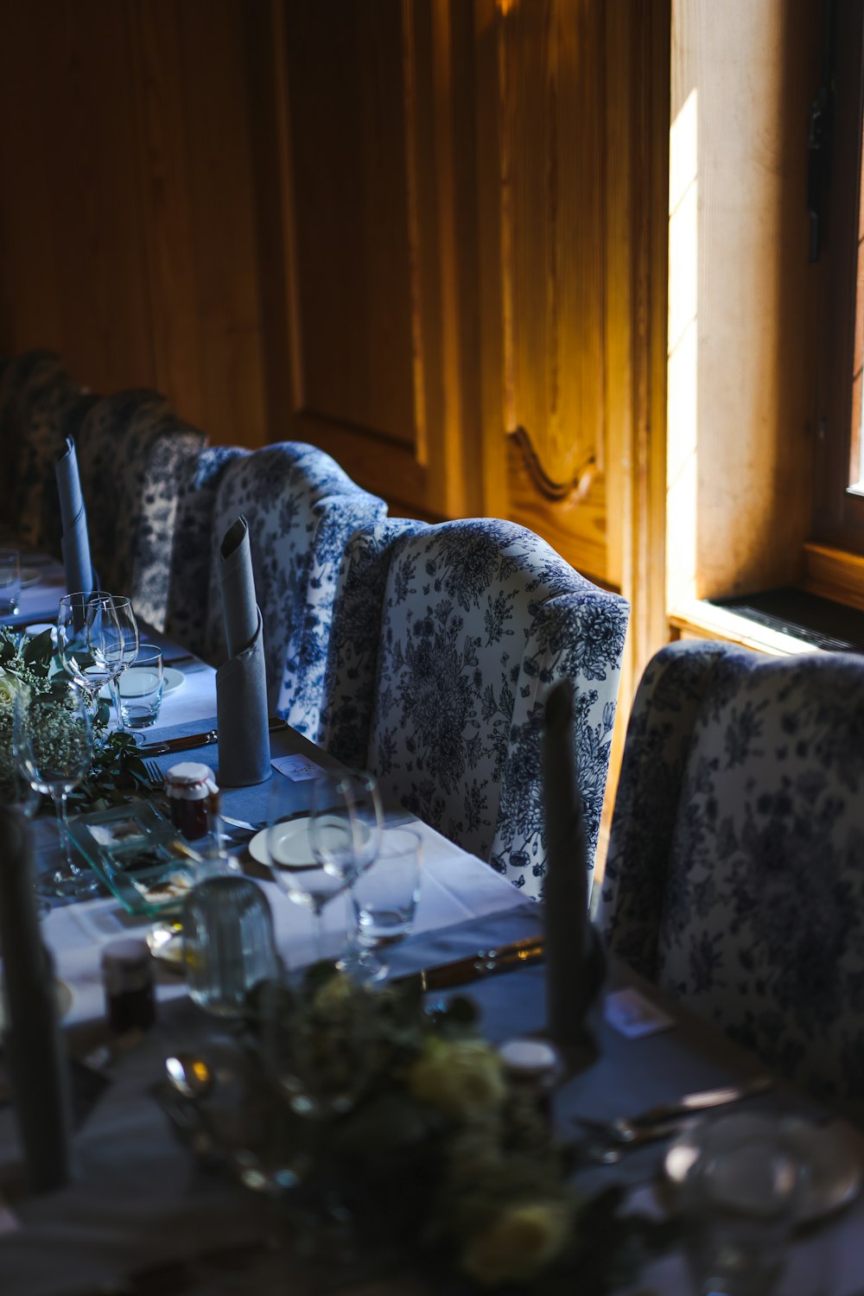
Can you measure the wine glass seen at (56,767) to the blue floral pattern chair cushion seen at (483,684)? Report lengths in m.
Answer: 0.61 meters
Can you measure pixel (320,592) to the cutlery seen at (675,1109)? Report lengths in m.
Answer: 1.42 meters
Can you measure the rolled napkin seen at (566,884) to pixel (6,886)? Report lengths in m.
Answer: 0.47 meters
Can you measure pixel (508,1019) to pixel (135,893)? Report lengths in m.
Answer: 0.44 meters
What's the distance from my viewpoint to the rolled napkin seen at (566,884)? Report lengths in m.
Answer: 1.84 meters
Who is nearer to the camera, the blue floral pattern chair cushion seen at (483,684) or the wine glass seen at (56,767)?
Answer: the wine glass
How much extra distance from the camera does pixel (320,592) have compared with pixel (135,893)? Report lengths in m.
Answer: 0.92 meters
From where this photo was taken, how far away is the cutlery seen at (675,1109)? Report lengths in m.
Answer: 1.76 meters
